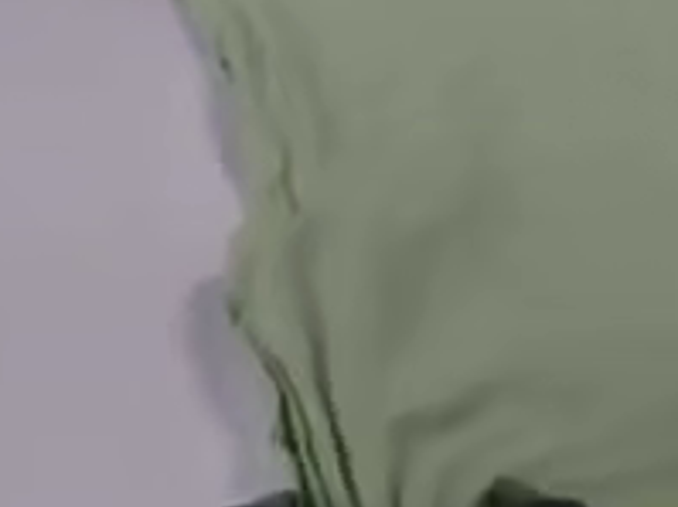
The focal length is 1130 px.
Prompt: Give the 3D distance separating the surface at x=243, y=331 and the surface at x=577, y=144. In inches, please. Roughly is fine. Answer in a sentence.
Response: The straight-line distance between the surface at x=243, y=331 and the surface at x=577, y=144 is 5 inches.

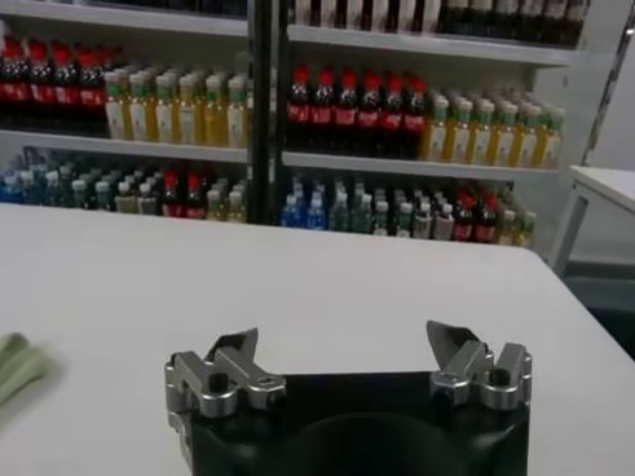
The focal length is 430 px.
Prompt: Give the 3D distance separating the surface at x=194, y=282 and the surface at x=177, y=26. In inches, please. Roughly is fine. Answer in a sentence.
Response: The straight-line distance between the surface at x=194, y=282 and the surface at x=177, y=26 is 39 inches.

